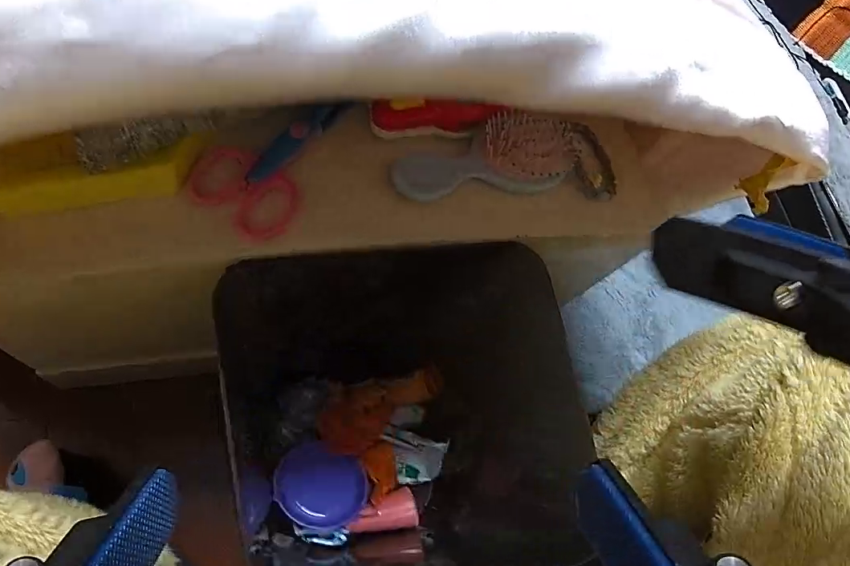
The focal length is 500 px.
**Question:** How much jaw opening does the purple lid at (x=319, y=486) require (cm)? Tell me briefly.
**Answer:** Something like 7.9 centimetres.

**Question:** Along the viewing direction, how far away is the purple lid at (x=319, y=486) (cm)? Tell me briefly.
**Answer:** Around 39.1 centimetres.

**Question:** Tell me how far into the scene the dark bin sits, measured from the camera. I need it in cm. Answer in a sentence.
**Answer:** It's roughly 35.8 centimetres from the lens.

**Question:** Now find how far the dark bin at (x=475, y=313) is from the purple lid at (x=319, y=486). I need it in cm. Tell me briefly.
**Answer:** Somewhere around 18.8 centimetres.

